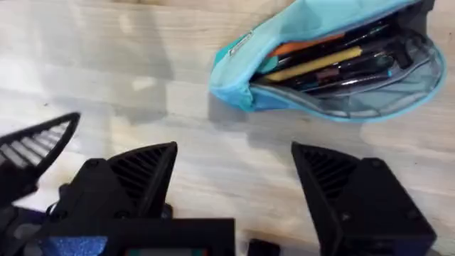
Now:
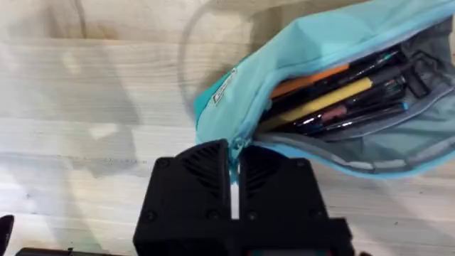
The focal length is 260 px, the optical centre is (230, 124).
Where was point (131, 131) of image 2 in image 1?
[166, 85]
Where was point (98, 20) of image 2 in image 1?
out of view
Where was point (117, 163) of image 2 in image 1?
[151, 113]
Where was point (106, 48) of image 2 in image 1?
[155, 13]
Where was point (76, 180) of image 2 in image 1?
[116, 126]
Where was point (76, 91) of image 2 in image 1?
[126, 48]
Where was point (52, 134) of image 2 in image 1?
[103, 84]
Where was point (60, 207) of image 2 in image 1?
[100, 148]
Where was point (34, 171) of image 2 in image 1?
[84, 114]
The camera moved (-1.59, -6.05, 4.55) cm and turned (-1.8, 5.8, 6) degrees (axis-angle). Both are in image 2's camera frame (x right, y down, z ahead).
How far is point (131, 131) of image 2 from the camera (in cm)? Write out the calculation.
Match in image 1: (166, 85)
Lens distortion: small
With the camera's turn undone = (166, 85) rotated by (1.8, -5.8, -6) degrees = (133, 84)
Parallax in y = 84 − 131 = -47 px
Pixels from centre = 84 − 124 = -40 px
Depth = (focal length × move down − pixels from centre × move ahead) ÷ parallax = (260 × (-6.05) − (-40) × 4.55) ÷ (-47) = (-1573 − (-182)) ÷ (-47) = -1391 ÷ (-47) = 29.6 cm
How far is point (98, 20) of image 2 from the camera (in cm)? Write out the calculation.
Match in image 1: out of view, so can't triangulate
Estimated depth ≈ 26.0 cm
